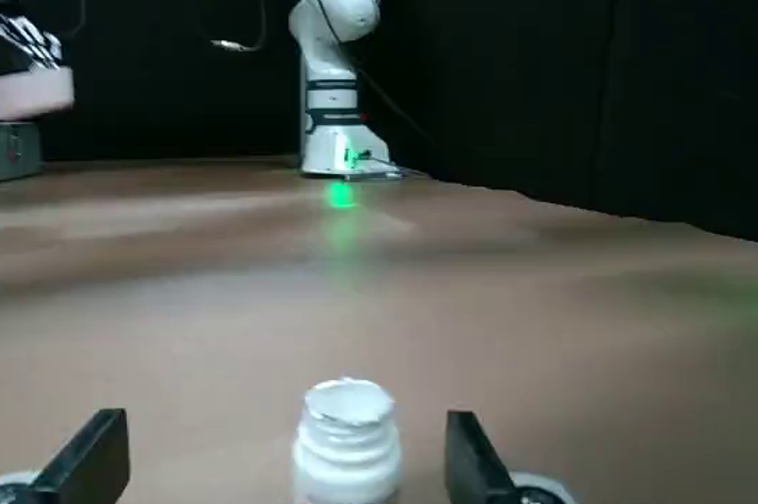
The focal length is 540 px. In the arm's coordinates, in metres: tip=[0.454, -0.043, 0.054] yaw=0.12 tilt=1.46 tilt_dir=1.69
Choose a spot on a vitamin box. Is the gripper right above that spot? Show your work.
Vitamin box: at (347, 476)
Spot straight below the gripper: (292, 474)
Error right in the picture ≈ 0.016 m
Error up in the picture ≈ -0.006 m
Picture right, in the arm's axes = (cos(yaw), sin(yaw)) = (cos(0.12), sin(0.12)) = (0.993, 0.120)
Picture up, in the arm's axes = (-sin(yaw), cos(yaw)) = (-0.120, 0.993)
Move = error right * picture right + error up * picture up = 0.016 * (0.993, 0.120) + (-0.006) * (-0.120, 0.993) = (0.017, -0.004) m
Target = tip + move = (0.454, -0.043) + (0.017, -0.004) = (0.471, -0.047) m
Distance to move = sqrt(0.017^2 + (-0.004)^2) = 0.017 m
Lined up (within 0.02 m)? 0.017 < 0.02, so yes
